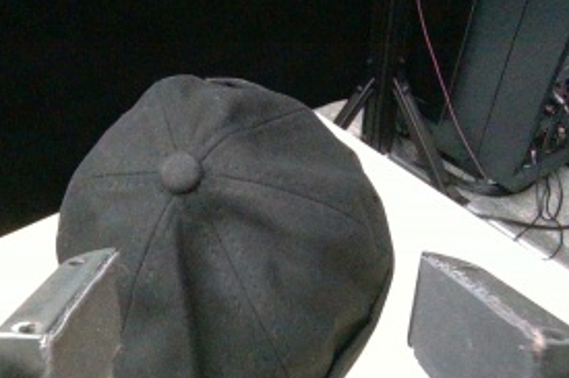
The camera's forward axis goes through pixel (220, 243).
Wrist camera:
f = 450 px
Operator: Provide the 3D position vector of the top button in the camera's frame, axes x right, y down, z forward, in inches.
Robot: [-0.6, -1.1, 6.7]
